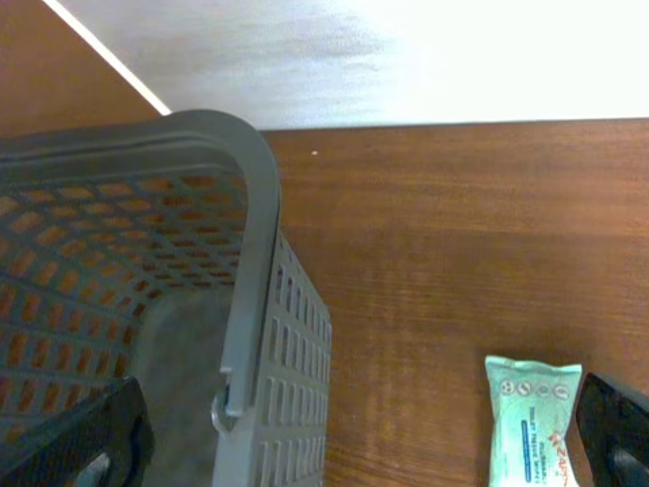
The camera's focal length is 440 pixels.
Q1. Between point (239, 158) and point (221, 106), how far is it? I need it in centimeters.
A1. 41.7 centimeters

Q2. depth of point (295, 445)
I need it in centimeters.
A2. 31.7 centimeters

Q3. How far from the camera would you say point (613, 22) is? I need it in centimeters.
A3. 38.1 centimeters

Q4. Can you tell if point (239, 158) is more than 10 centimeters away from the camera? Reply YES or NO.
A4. YES

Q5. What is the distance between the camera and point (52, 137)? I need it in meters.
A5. 0.297 meters

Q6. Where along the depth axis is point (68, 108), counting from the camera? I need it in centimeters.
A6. 54.6 centimeters

